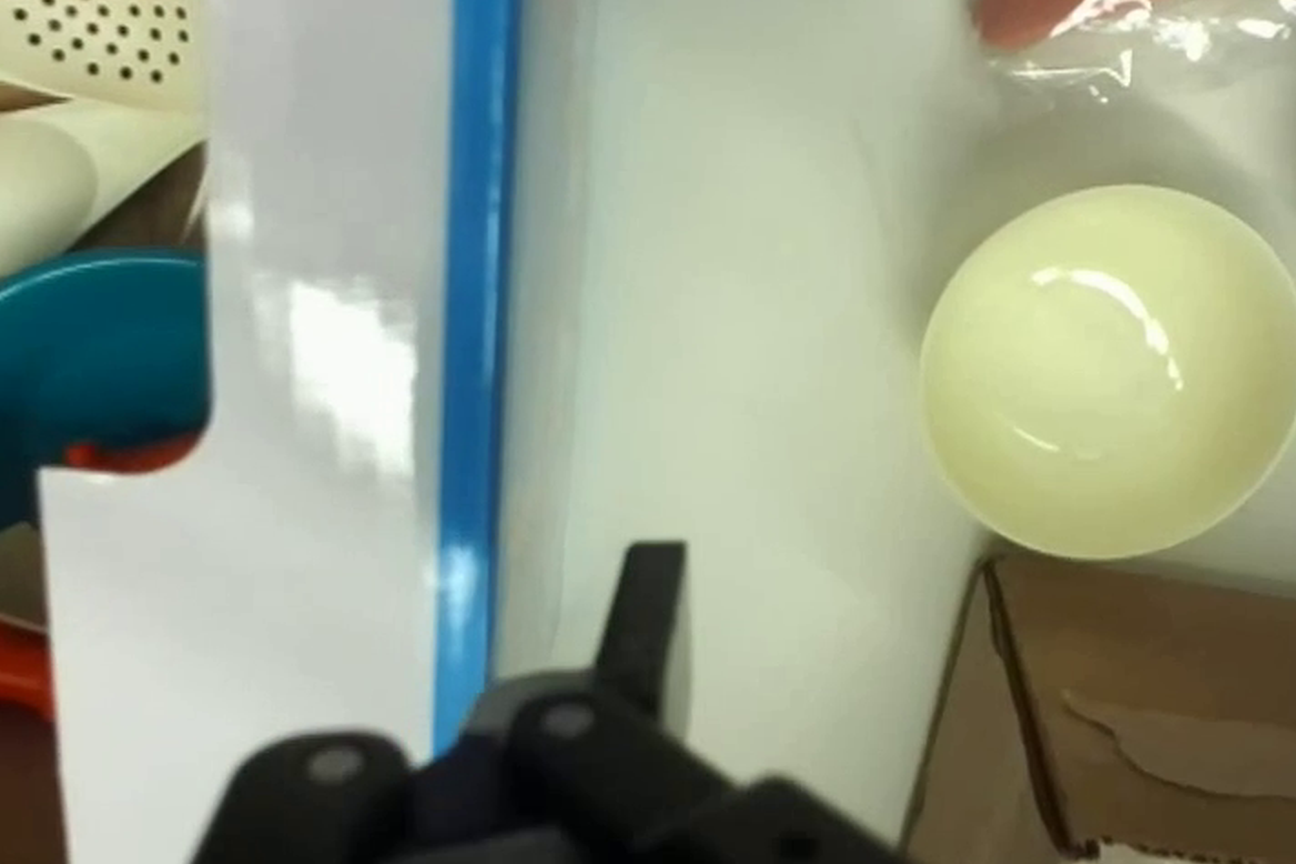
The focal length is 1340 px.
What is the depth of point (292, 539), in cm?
15.5
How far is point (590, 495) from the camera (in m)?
0.329
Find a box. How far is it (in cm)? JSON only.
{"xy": [1171, 719], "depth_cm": 26.8}
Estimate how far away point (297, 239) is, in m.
0.144
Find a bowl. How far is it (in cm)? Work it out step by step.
Location: (1114, 368)
Edges: (1114, 186), (1114, 557)
Apparent size = 557 - 186 = 371 px
Actual size ≈ 8.4 cm
Depth = focal length * actual size / apparent size = 1340 * 8.4 / 371 = 30.3 cm
